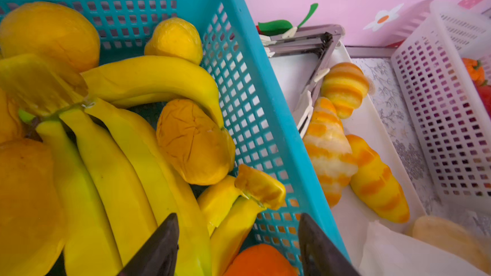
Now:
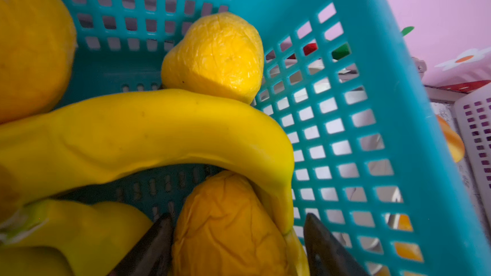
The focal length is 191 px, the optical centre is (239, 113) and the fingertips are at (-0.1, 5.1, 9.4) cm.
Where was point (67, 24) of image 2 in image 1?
[96, 34]
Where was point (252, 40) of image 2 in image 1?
[187, 30]
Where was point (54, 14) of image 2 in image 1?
[91, 30]
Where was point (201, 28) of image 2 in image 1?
[159, 28]
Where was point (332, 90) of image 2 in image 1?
[232, 56]
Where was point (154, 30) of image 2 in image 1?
[138, 33]
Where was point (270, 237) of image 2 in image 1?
[203, 118]
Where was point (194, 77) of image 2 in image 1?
[159, 52]
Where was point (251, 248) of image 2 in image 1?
[192, 118]
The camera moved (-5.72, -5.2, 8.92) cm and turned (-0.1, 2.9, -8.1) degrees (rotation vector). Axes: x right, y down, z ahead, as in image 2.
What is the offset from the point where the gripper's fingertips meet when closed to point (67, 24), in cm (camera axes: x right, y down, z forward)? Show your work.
Same point in image 1: (96, 34)
Lens distortion: small
Corrected for the turn = (96, 34) rotated by (0.1, -2.9, 8.1) degrees = (94, 10)
Disparity in x = 94 - 67 = 27 px
Pixels from centre = 94 - 239 = -145 px
Depth = (focal length * move right - pixels from centre * move ahead) / disparity = (191 * (-5.72) - (-145) * 8.92) / 27 = (-1092.52 - (-1293.4)) / 27 = 200.88 / 27 = 7.4 cm
Right of the camera: about -6.7 cm
Down from the camera: about -3.3 cm
From the fingertips = (right, down, depth) - fingertips = (-6.7, -3.3, 7.4) - (-0.1, 5.1, 9.4) = (-6.6, -8.4, -2.0) cm
Between the fingers? no
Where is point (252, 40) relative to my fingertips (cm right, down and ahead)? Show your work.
Same point in image 1: (187, 30)
Lens distortion: small
Corrected for the turn = (187, 30) rotated by (0.1, -2.9, 8.1) degrees = (189, 21)
Disparity in x = 189 - 252 = -63 px
Pixels from centre = 189 - 239 = -50 px
Depth = (focal length * move right - pixels from centre * move ahead) / disparity = (191 * (-5.72) - (-50) * 8.92) / (-63) = (-1092.52 - (-446)) / (-63) = -646.52 / (-63) = 10.3 cm
Right of the camera: about 0.7 cm
Down from the camera: about -3.7 cm
From the fingertips = (right, down, depth) - fingertips = (0.7, -3.7, 10.3) - (-0.1, 5.1, 9.4) = (0.8, -8.8, 0.9) cm
Between the fingers? no
